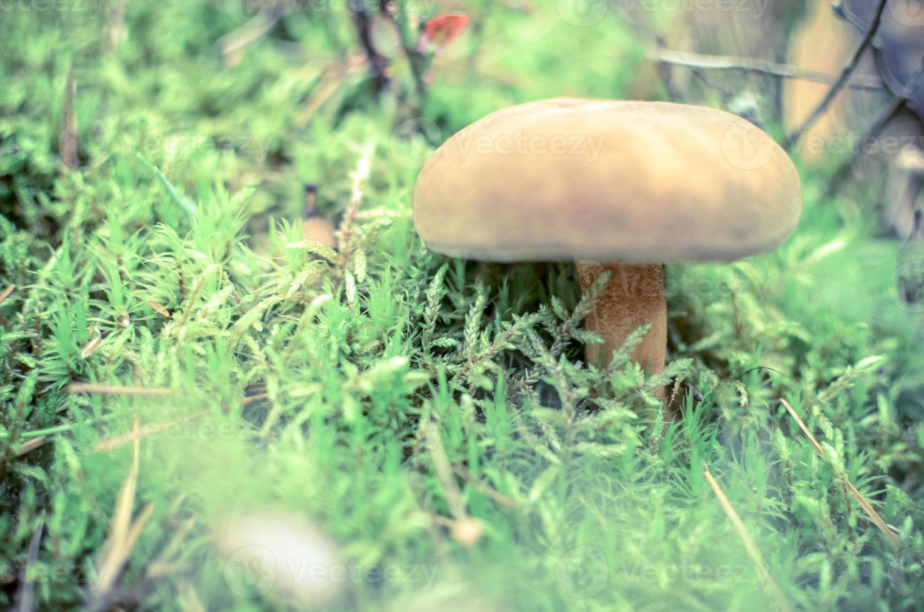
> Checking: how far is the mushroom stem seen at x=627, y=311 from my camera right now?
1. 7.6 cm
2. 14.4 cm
2
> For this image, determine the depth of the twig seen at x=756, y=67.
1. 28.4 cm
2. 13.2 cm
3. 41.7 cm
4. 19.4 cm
4
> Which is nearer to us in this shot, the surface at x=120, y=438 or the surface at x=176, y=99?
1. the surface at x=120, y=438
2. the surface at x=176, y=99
1
